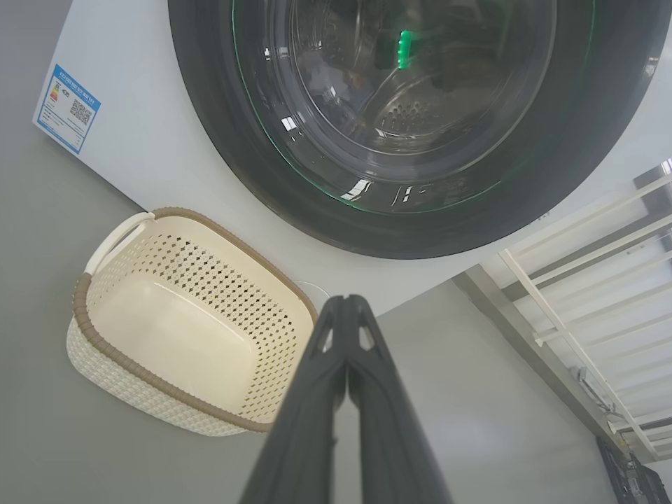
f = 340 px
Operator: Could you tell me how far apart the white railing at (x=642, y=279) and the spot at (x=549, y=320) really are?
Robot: approx. 44.2 centimeters
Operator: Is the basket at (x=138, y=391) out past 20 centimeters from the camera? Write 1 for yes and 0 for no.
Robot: 1
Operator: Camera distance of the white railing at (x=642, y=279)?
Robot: approx. 142.7 centimeters
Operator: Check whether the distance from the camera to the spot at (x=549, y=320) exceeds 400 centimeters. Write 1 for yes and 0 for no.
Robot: 0
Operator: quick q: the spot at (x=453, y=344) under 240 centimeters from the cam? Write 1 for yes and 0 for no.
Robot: 1
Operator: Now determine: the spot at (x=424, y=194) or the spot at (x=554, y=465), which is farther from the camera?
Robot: the spot at (x=554, y=465)
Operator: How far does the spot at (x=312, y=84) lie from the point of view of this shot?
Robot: approx. 41.0 centimeters
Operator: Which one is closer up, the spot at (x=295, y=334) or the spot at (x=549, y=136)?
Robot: the spot at (x=549, y=136)
